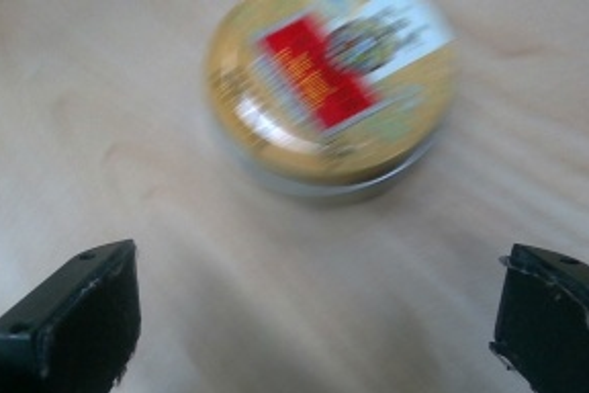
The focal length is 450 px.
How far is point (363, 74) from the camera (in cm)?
12.3
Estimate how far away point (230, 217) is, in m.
0.138
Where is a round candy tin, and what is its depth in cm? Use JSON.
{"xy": [330, 84], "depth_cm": 12.3}
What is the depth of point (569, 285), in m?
0.074
